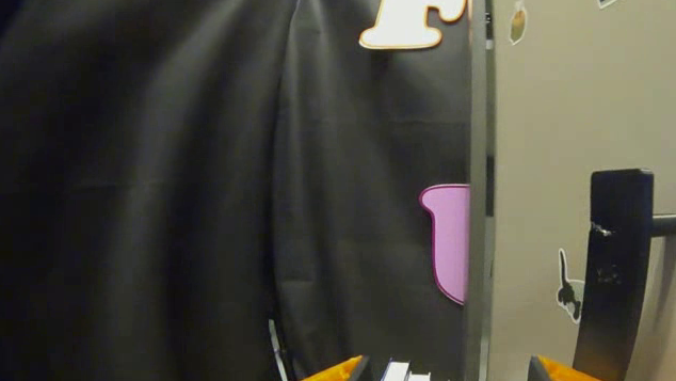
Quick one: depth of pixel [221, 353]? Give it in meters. 0.55 meters or so.
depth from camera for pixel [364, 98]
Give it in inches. 28 inches from the camera.
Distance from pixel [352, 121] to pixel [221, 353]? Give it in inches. About 23 inches, straight-line.
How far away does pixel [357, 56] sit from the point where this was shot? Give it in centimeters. I'd estimate 72 centimeters.
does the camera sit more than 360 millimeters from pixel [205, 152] yes
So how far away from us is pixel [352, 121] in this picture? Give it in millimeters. Pixel [352, 121] sits about 726 millimeters away.
